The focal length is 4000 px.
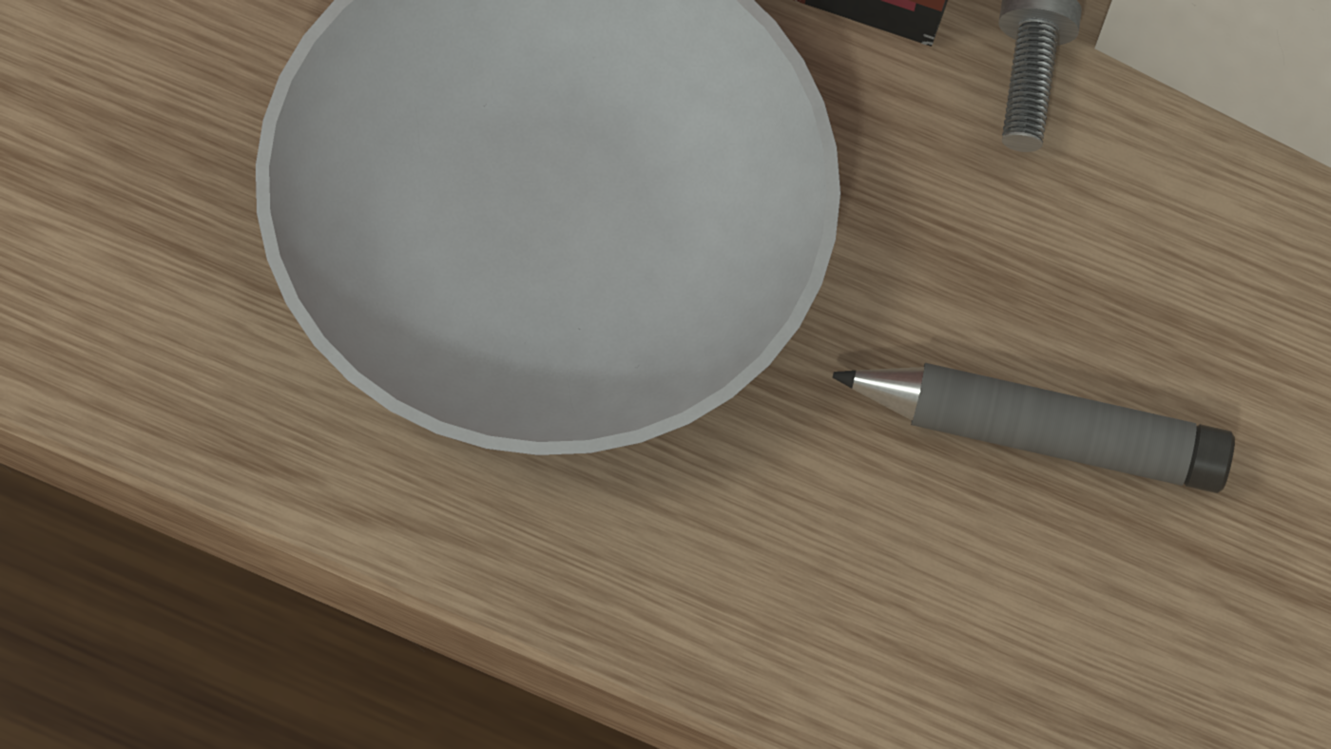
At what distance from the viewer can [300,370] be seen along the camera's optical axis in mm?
911

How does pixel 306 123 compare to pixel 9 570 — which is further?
pixel 9 570

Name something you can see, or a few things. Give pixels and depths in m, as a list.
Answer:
- bolt [1033, 64]: 0.934 m
- bowl [548, 209]: 0.924 m

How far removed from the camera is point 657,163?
93.0 cm

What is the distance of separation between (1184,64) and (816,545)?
0.145m

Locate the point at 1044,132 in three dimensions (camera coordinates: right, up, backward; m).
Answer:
(0.089, 0.057, -0.943)

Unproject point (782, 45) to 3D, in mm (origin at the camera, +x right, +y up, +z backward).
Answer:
(27, 75, -911)

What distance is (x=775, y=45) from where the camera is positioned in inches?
35.90

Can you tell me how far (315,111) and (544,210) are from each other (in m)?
0.058

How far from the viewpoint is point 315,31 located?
90.6 cm

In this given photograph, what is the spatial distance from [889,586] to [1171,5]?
14.8 cm

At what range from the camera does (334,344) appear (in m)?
0.881

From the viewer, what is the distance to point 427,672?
1.576 metres

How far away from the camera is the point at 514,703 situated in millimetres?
1574

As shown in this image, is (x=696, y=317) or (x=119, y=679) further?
(x=119, y=679)

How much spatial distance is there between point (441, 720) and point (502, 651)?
0.679 metres

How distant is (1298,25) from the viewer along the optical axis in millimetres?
894

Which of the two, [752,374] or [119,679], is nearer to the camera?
[752,374]
